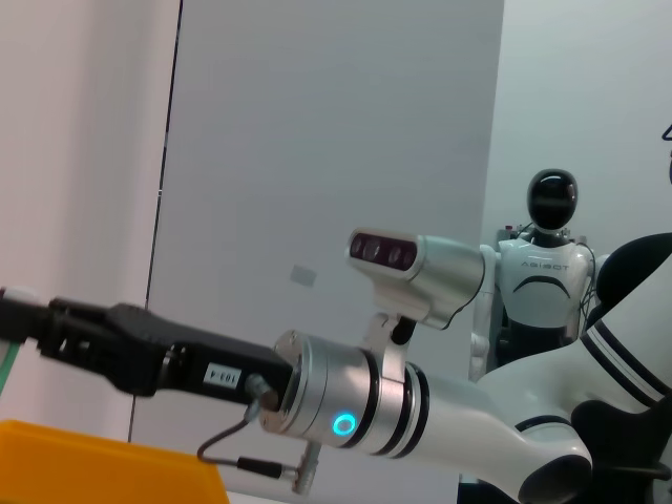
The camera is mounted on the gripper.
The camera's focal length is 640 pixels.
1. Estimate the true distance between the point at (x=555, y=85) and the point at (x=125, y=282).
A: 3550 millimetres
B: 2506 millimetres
B
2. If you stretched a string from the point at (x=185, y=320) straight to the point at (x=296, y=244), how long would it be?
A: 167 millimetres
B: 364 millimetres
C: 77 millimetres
A
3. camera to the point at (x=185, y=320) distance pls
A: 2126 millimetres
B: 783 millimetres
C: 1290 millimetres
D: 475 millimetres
B
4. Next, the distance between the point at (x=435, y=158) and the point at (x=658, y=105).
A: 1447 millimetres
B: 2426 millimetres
B
